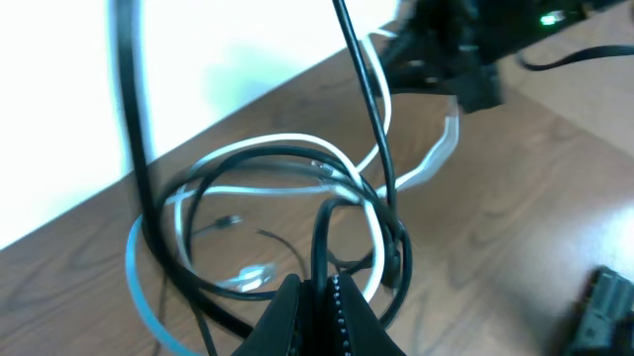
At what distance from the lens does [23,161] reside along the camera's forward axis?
45.8 cm

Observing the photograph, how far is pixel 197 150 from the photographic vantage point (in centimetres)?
65.7

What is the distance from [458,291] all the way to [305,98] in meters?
0.517

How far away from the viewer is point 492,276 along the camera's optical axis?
1.834 ft

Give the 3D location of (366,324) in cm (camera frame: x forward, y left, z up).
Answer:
(6.4, -0.9, -2.9)

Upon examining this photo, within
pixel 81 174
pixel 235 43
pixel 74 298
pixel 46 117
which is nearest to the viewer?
pixel 46 117

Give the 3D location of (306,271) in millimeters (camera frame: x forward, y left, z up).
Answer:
(538, 21, -156)

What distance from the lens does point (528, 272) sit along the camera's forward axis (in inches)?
22.39

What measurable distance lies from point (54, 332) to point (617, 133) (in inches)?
45.71

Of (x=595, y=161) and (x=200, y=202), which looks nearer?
(x=200, y=202)

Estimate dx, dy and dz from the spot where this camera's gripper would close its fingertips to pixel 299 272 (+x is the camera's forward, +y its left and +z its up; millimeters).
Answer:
(441, 32, -123)

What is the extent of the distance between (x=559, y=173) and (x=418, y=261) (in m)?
0.410

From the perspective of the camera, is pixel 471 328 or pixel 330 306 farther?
pixel 471 328

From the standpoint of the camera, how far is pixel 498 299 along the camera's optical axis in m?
0.538

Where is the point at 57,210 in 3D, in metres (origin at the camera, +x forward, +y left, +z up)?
(0.547, 0.449, -0.055)

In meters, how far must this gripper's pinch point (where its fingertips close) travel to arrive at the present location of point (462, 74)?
0.191

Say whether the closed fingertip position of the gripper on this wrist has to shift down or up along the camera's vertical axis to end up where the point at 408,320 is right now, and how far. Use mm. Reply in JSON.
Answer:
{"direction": "down", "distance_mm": 193}

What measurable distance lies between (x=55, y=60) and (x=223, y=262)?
366 millimetres

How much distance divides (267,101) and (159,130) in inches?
9.84

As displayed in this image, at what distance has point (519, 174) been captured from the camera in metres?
0.690

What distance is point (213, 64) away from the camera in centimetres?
59.8

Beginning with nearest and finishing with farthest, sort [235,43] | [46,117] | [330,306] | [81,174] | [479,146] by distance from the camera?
1. [330,306]
2. [46,117]
3. [81,174]
4. [235,43]
5. [479,146]

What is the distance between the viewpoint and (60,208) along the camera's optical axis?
549 millimetres

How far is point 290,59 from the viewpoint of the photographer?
0.755 m

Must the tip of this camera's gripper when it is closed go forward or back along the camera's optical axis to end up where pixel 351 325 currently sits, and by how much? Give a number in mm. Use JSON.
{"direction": "back", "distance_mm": 32}

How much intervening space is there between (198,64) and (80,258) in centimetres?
38.1

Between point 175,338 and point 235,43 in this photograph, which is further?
point 235,43
